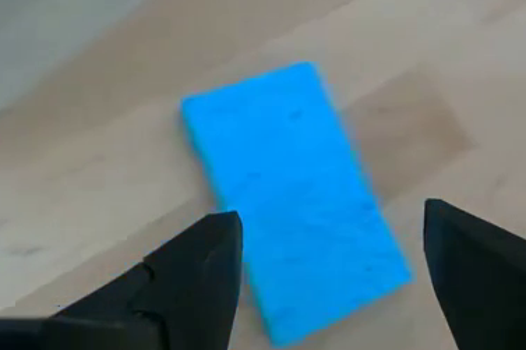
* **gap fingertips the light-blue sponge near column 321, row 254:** 0.07m
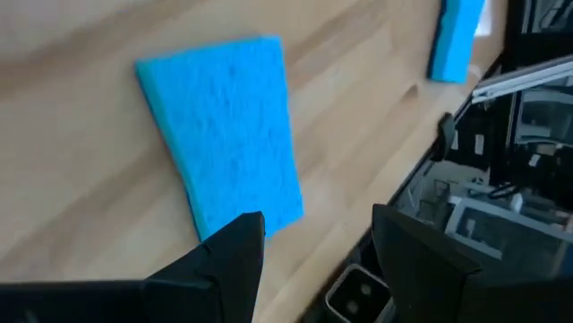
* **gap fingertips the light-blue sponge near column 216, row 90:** 0.06m
